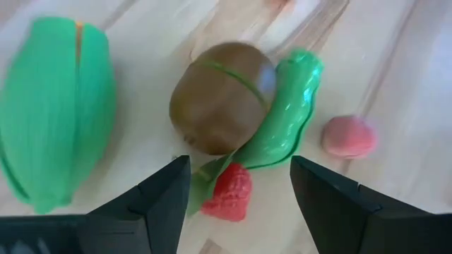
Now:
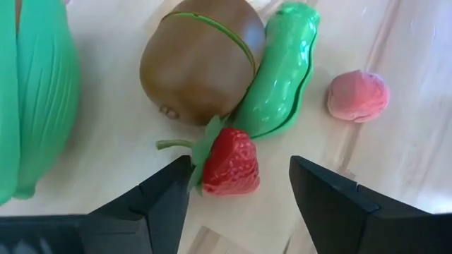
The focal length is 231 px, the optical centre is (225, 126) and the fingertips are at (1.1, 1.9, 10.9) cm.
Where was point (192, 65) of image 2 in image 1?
[214, 106]
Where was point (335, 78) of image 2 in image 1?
[332, 119]
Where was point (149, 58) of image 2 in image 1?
[178, 97]
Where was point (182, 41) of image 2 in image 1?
[207, 87]
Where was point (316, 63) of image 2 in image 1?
[317, 105]
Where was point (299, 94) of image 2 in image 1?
[300, 134]
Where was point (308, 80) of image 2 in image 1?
[308, 124]
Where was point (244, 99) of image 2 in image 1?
[253, 133]
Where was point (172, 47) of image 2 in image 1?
[199, 91]
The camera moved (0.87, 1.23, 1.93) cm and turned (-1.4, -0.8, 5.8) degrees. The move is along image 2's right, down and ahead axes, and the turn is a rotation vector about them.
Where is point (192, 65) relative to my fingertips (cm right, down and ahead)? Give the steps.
Match in image 1: (214, 106)
Lens distortion: small
With the camera's turn undone = (214, 106) rotated by (1.4, 0.8, -5.8) degrees = (215, 101)
Parallax in y = 101 − 65 = 36 px
Pixels from centre = 101 − 126 = -25 px
Depth = (focal length × move down − pixels from centre × move ahead) / parallax = (231 × 1.23 − (-25) × 1.93) / 36 = (284.13 − (-48.25)) / 36 = 332.38 / 36 = 9.2 cm
Right of the camera = (x − centre x) × depth / focal length = (192 − 225) × 9.2 / 231 = -1.3 cm
Down from the camera = (y − centre y) × depth / focal length = (65 − 126) × 9.2 / 231 = -2.4 cm
Offset = (right, down, depth) − fingertips = (-1.3, -2.4, 9.2) − (1.1, 1.9, 10.9) = (-2.4, -4.3, -1.7) cm
If I closed now, would that point be between the fingertips? no
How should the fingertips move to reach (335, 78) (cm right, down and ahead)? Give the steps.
Match in image 1: (332, 119)
Lens distortion: small
With the camera's turn undone = (332, 119) rotated by (1.4, 0.8, -5.8) degrees = (335, 102)
Parallax in y = 102 − 78 = 24 px
Pixels from centre = 102 − 126 = -24 px
Depth = (focal length × move down − pixels from centre × move ahead) / parallax = (231 × 1.23 − (-24) × 1.93) / 24 = (284.13 − (-46.32)) / 24 = 330.45 / 24 = 13.8 cm
Right of the camera = (x − centre x) × depth / focal length = (335 − 225) × 13.8 / 231 = 6.6 cm
Down from the camera = (y − centre y) × depth / focal length = (78 − 126) × 13.8 / 231 = -2.9 cm
Offset = (right, down, depth) − fingertips = (6.6, -2.9, 13.8) − (1.1, 1.9, 10.9) = (5.5, -4.8, 2.9) cm
If I closed now, would that point be between the fingertips? no
